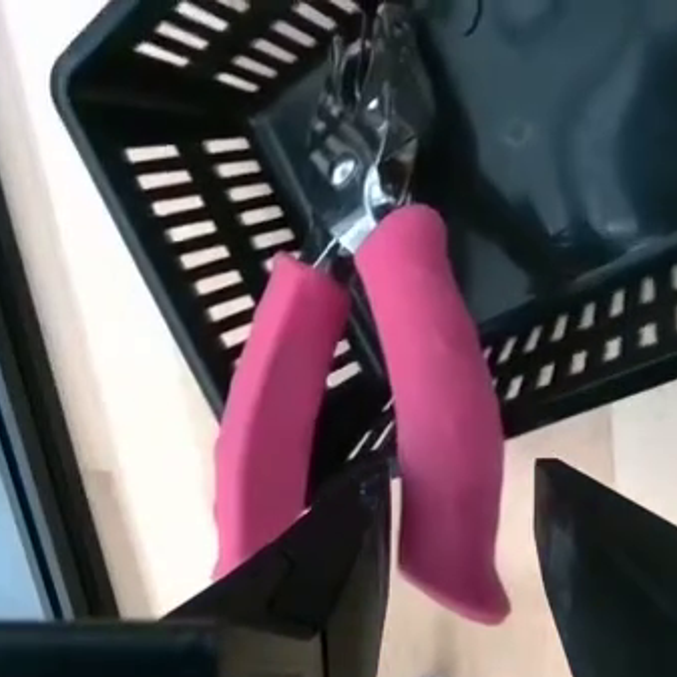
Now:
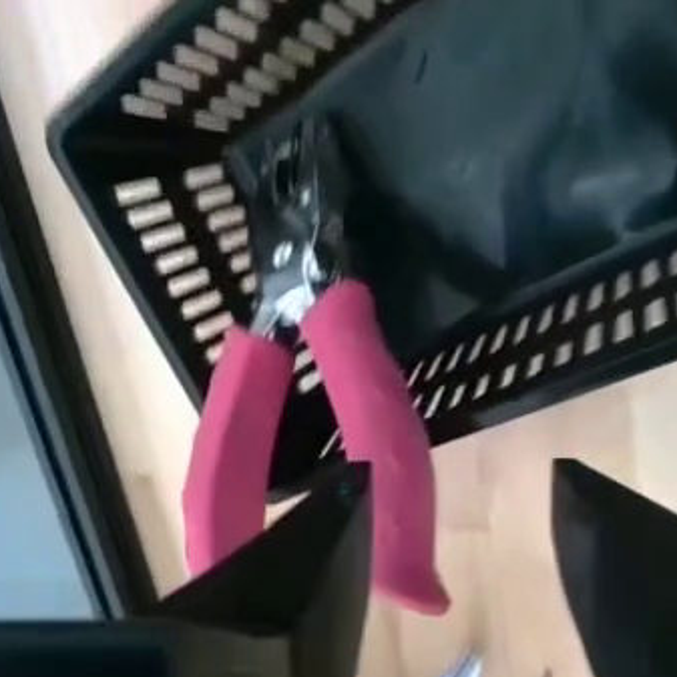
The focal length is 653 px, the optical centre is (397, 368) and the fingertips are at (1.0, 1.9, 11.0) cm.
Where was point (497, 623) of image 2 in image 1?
[465, 648]
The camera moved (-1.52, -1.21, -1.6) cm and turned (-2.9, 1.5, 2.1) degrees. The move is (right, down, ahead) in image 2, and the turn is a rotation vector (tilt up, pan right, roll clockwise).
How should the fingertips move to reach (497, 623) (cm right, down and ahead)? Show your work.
In image 1: (465, 648)
Lens distortion: small
Without the rotation = (465, 648) rotated by (2.9, -1.5, -2.1) degrees = (456, 607)
Parallax in x = 456 - 497 = -41 px
Pixels from centre = 456 - 397 = 59 px
Depth = (focal length * move right - pixels from centre * move ahead) / parallax = (653 * (-1.52) - 59 * (-1.6)) / (-41) = (-992.56 - (-94.4)) / (-41) = -898.16 / (-41) = 21.9 cm
Right of the camera = (x - centre x) * depth / focal length = (497 - 397) * 21.9 / 653 = 3.4 cm
Down from the camera = (y - centre y) * depth / focal length = (623 - 368) * 21.9 / 653 = 8.6 cm
From the fingertips = (right, down, depth) - fingertips = (3.4, 8.6, 21.9) - (1.0, 1.9, 11.0) = (2.4, 6.7, 10.9) cm
Would closing now pinch that exact spot? no
